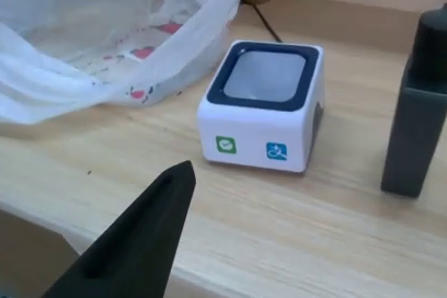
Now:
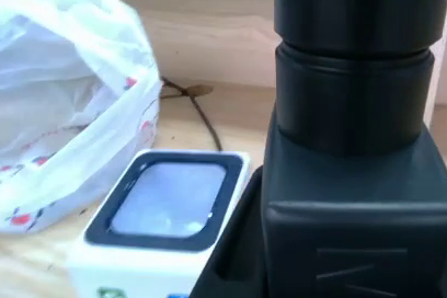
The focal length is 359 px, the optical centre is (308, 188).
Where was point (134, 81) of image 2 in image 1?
out of view
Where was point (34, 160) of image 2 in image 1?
[131, 51]
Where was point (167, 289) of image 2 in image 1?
[266, 138]
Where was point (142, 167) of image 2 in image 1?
[240, 52]
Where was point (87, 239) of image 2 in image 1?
[209, 100]
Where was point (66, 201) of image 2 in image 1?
[167, 83]
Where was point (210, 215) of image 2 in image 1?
[297, 88]
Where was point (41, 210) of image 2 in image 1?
[151, 88]
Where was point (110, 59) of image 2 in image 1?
out of view
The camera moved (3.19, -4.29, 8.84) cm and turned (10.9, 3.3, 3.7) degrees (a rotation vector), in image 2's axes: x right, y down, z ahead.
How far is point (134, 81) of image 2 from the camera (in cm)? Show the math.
Match in image 1: out of view, so can't triangulate
Depth ≈ 35.7 cm
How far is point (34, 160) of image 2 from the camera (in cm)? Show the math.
Match in image 1: (131, 51)
Lens distortion: small
Corrected for the turn = (131, 51) rotated by (-10.9, -3.3, -3.7) degrees = (108, 134)
Shift in x = 108 − 34 = 74 px
Pixels from centre = 108 − 308 = -200 px
Depth = (focal length × move right − pixels from centre × move ahead) / shift = (359 × 3.19 − (-200) × 8.84) / 74 = (1145.21 − (-1768)) / 74 = 2913.21 / 74 = 39.4 cm
